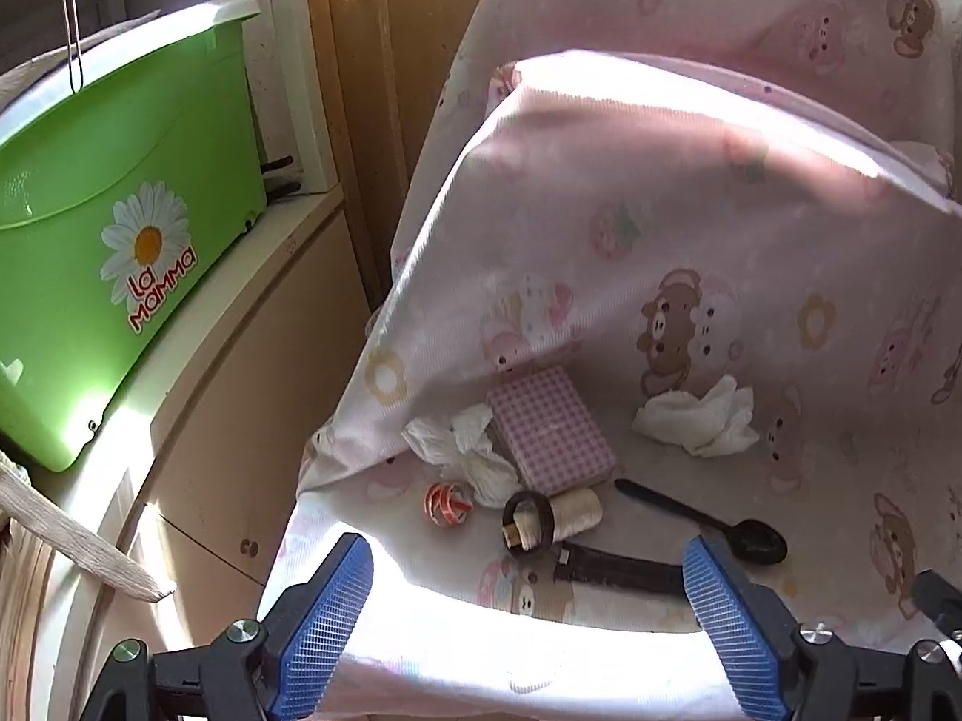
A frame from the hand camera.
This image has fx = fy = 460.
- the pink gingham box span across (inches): 2.1
